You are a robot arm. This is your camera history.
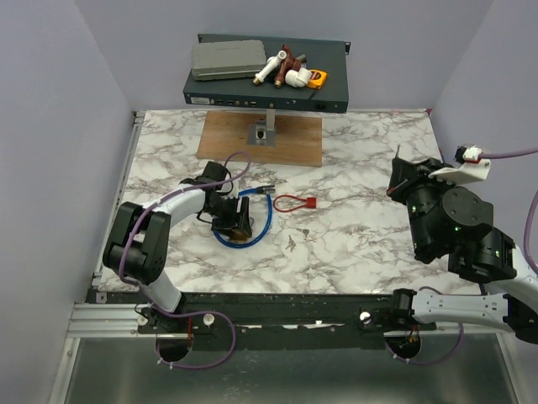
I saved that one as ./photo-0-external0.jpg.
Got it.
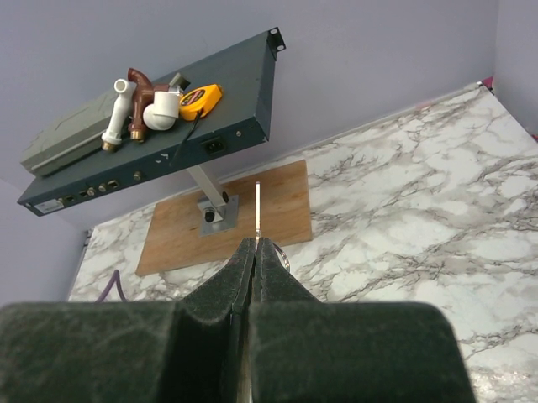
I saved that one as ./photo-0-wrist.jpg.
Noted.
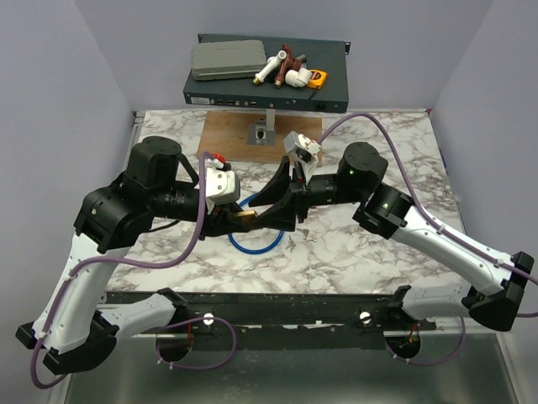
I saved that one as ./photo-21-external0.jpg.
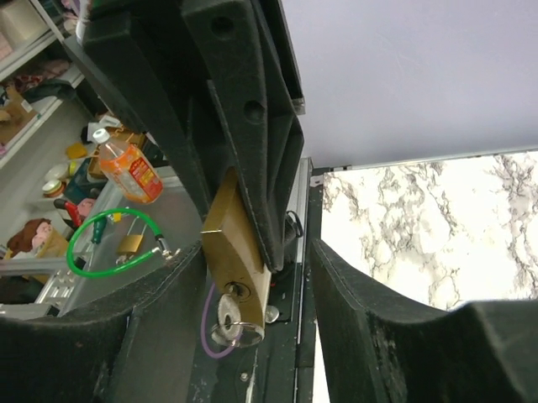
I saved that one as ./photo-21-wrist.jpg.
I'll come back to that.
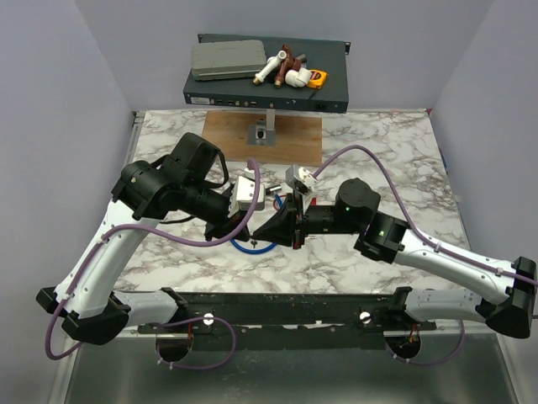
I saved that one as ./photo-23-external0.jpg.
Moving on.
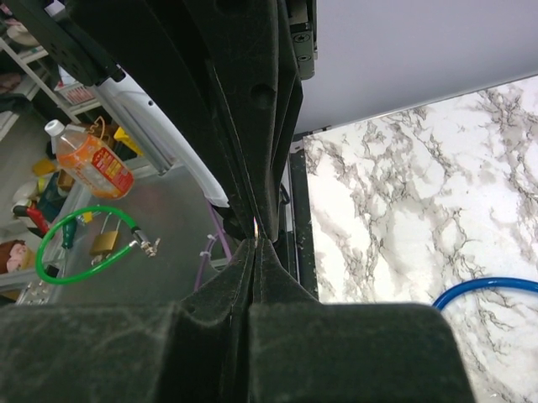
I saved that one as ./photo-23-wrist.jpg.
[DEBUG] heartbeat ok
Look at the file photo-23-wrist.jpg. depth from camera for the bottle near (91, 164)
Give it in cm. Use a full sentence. The estimated depth of the bottle near (91, 164) from the camera is 66.9 cm.
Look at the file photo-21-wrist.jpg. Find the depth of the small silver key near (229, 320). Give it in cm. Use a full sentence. Measured from the camera, the small silver key near (229, 320) is 14.7 cm away.
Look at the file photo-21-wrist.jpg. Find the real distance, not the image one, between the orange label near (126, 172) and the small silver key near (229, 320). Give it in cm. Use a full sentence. The estimated distance from the small silver key near (229, 320) to the orange label near (126, 172) is 67.5 cm.
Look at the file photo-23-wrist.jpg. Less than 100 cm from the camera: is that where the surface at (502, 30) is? yep
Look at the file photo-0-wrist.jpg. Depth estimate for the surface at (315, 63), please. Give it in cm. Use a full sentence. The distance between the lens and the surface at (315, 63) is 68.5 cm.
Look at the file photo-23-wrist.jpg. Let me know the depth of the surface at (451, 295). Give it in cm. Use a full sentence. By my estimate, the surface at (451, 295) is 40.2 cm from the camera.
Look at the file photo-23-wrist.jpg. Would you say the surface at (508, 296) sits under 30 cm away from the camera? nope
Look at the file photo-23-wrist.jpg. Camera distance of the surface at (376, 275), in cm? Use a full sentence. From where the picture was taken, the surface at (376, 275) is about 45.8 cm away.
